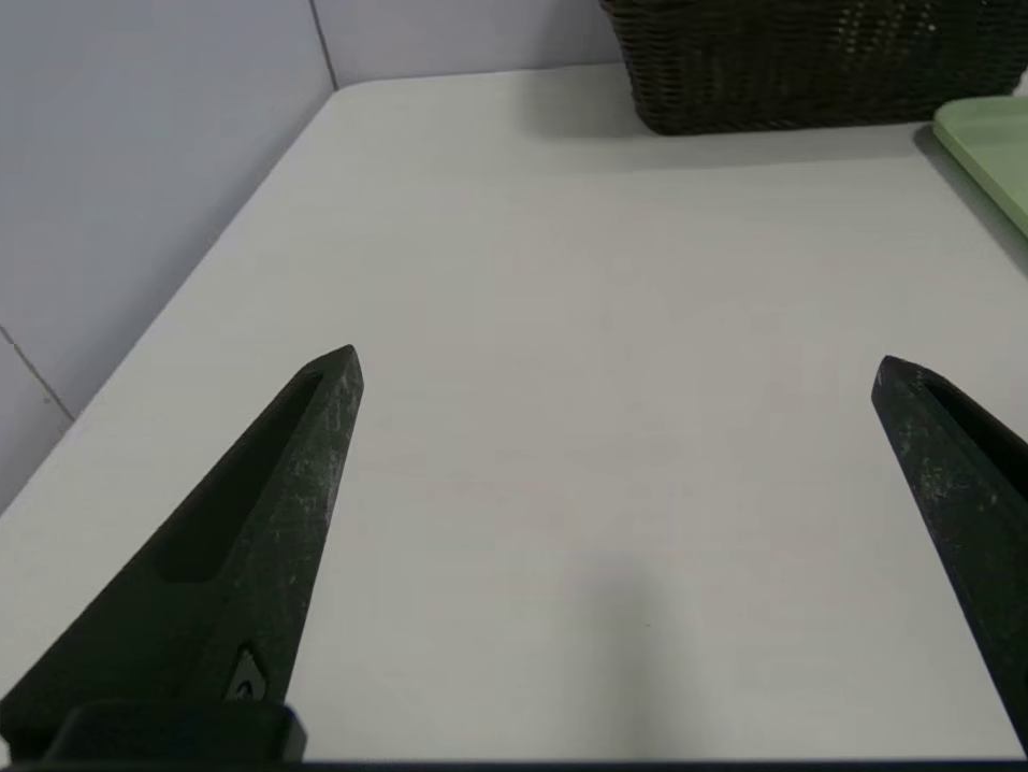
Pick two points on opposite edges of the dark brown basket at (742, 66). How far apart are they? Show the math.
Real span ≈ 23.9 cm
Opposite edges: (627, 67), (1026, 67)
Span in the image = 1026 - 627 = 399 px
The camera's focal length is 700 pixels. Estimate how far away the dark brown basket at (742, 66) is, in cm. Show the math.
Depth = focal length · real span / span in the image = 700 · 23.9 / 399 = 41.9 cm
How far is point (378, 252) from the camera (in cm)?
37.4
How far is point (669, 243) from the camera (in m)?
0.353
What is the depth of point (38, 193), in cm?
28.5
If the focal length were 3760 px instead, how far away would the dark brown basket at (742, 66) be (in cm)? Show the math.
Depth = focal length · real span / span in the image = 3760 · 23.9 / 399 = 225.2 cm
